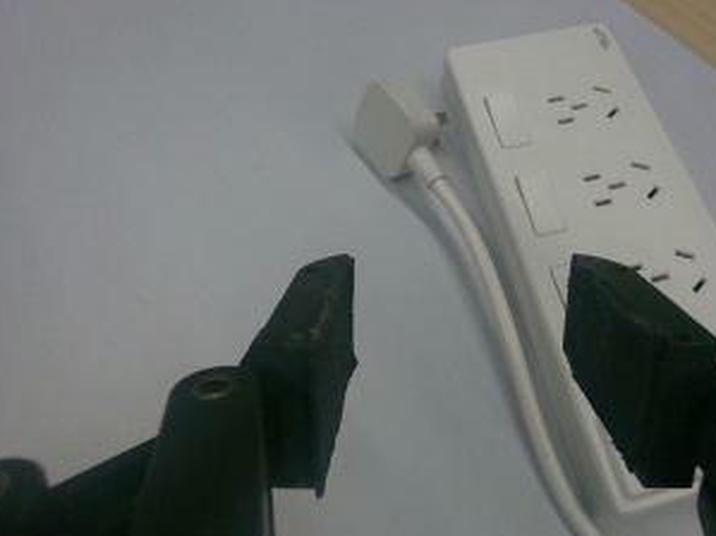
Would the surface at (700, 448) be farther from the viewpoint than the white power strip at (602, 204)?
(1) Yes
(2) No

(2) No

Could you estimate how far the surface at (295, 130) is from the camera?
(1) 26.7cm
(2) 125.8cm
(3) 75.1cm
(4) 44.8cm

(1) 26.7cm

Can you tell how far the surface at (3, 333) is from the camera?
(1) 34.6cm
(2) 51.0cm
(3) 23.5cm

(3) 23.5cm

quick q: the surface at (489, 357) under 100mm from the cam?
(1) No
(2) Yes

(1) No

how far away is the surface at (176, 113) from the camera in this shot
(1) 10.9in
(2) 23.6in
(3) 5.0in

(1) 10.9in

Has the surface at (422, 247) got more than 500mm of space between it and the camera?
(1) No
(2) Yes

(1) No

